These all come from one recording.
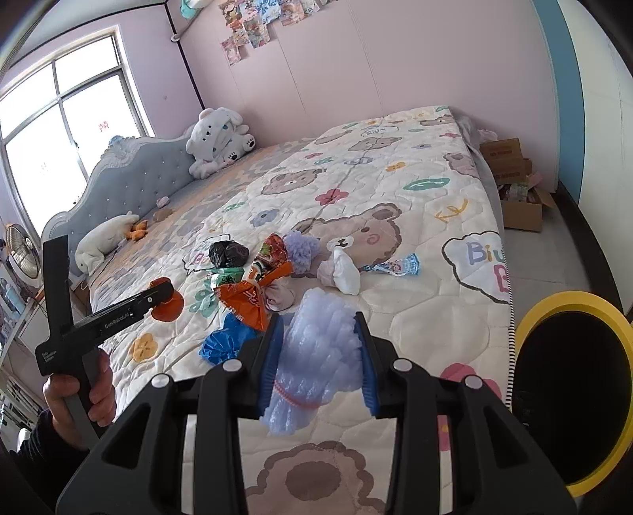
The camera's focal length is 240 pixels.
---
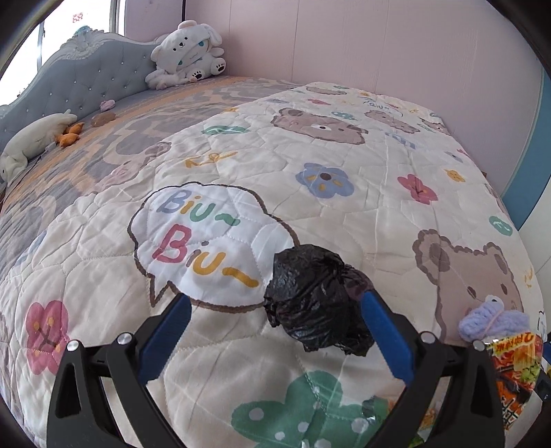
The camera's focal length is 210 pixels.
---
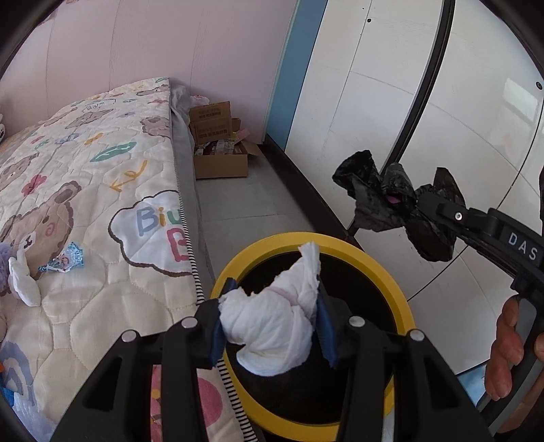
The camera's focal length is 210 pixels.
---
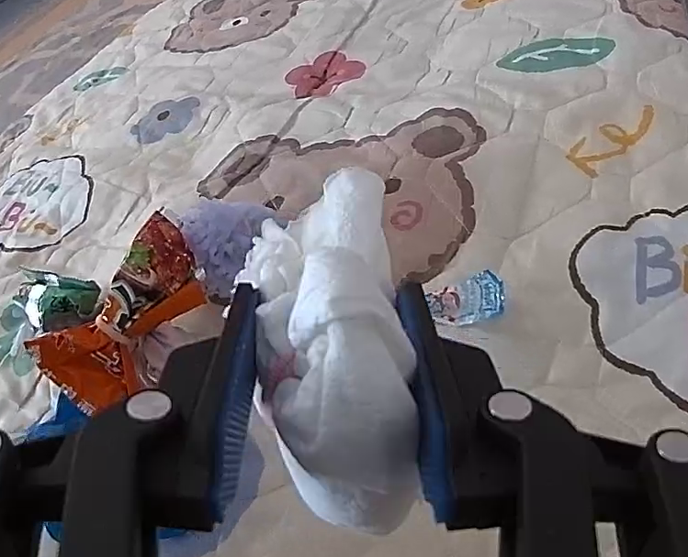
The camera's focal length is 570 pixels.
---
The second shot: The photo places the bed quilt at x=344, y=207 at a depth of 23.8 centimeters.
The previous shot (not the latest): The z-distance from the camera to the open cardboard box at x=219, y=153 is 133.0 centimeters.
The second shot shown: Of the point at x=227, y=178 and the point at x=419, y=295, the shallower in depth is the point at x=419, y=295.
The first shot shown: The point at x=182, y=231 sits 88.5 centimeters from the camera.
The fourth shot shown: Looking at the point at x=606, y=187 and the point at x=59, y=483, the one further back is the point at x=606, y=187.
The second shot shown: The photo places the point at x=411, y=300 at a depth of 14.9 centimeters.
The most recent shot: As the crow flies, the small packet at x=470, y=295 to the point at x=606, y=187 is 12.4 centimeters.
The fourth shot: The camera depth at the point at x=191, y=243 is 33.0 centimeters.
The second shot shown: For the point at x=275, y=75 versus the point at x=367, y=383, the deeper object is the point at x=275, y=75.
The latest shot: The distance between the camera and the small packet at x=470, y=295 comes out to 30.3 centimeters.
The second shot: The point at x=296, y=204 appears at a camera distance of 23.3 centimeters.
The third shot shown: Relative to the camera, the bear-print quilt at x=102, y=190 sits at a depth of 23.7 centimeters.
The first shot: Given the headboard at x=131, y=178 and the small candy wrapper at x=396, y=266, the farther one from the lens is the headboard.
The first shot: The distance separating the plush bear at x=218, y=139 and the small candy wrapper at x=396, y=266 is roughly 210.8 centimeters.
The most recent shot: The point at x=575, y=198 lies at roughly 33.7 centimeters from the camera.
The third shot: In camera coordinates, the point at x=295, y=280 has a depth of 10.3 centimeters.
